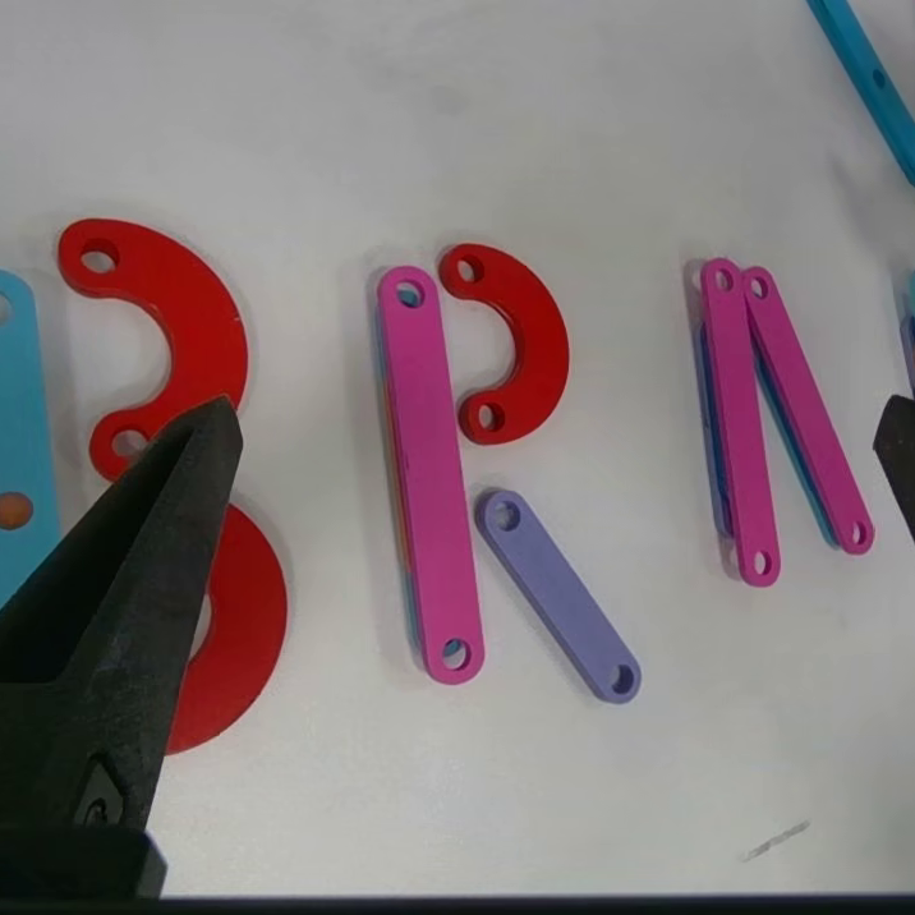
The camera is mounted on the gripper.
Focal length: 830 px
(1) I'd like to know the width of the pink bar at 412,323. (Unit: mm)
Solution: roughly 20 mm
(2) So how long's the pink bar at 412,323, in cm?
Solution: roughly 13.0 cm
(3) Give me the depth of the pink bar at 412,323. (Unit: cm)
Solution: roughly 26.1 cm
